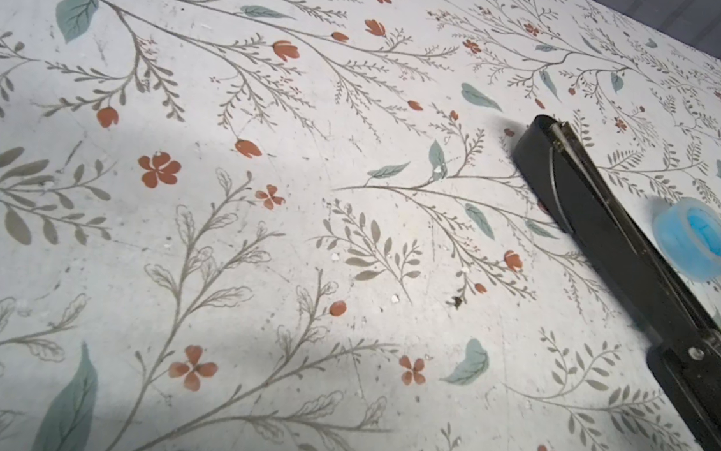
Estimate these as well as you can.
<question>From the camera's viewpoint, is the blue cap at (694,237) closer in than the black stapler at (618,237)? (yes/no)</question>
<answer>No.</answer>
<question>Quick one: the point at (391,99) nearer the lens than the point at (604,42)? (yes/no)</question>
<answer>Yes.</answer>
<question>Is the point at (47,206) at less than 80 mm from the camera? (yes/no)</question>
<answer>No.</answer>
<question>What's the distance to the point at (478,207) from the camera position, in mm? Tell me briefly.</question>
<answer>Somewhere near 238 mm.</answer>
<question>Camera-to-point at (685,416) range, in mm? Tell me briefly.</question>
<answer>Roughly 209 mm.</answer>
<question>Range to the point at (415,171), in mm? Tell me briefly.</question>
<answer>235 mm.</answer>
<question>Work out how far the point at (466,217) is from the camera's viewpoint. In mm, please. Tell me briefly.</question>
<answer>Approximately 231 mm.</answer>
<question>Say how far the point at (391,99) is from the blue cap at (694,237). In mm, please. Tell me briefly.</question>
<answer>Just about 207 mm.</answer>
